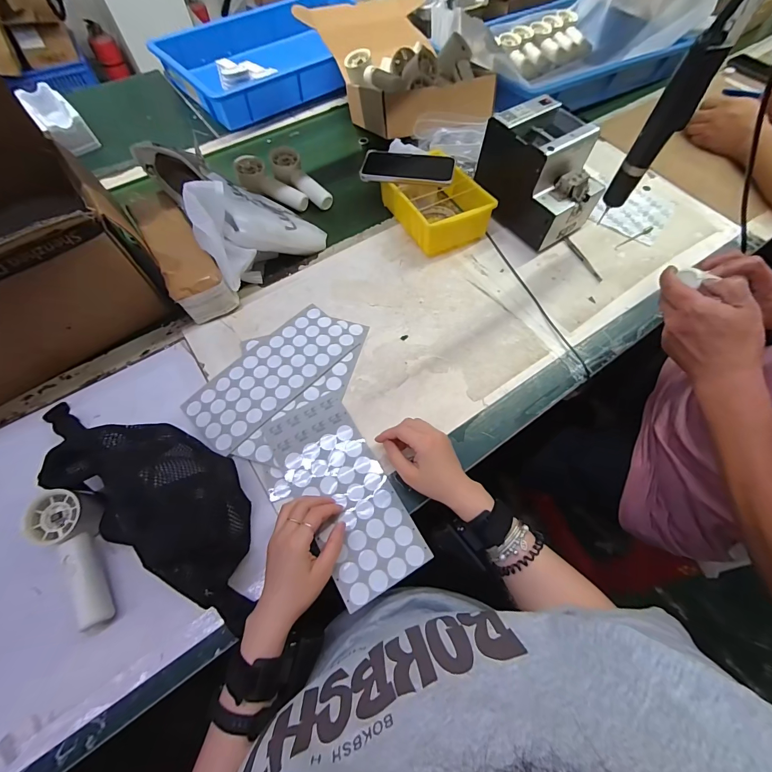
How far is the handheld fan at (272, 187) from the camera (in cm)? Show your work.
Edge pixels: (235, 159), (303, 212)
Physical size: about 16.6 cm
Size in pixels = sqrt((303 - 235)^2 + (212 - 159)^2) = 86 px
Focal length: about 360 px
Distance from the camera = focal length * physical size / size in pixels = 360 * 16.6 / 86 = 69.5 cm
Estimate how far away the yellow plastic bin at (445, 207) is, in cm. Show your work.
Edge pixels: (396, 220), (496, 200)
Physical size: about 18.5 cm
Size in pixels = sqrt((496 - 396)^2 + (220 - 200)^2) = 102 px
Distance from the camera = focal length * physical size / size in pixels = 360 * 18.5 / 102 = 65.3 cm
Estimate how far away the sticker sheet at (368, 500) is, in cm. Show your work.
Edge pixels: (284, 414), (391, 587)
Physical size: about 25.5 cm
Size in pixels = sqrt((391 - 284)^2 + (587 - 414)^2) = 203 px
Distance from the camera = focal length * physical size / size in pixels = 360 * 25.5 / 203 = 45.2 cm
